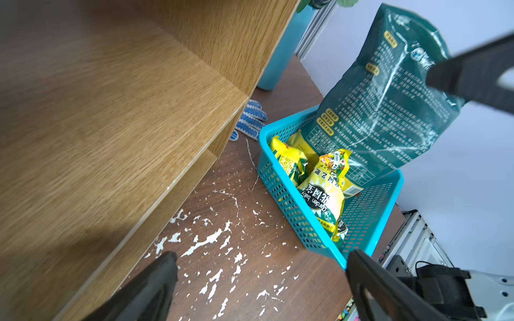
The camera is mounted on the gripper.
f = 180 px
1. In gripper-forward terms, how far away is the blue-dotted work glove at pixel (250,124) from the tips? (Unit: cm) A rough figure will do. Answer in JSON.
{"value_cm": 37}
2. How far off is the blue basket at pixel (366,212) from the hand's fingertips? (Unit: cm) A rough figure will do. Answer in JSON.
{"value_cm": 38}
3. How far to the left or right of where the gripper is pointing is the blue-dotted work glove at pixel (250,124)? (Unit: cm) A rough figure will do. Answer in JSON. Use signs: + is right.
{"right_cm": -2}
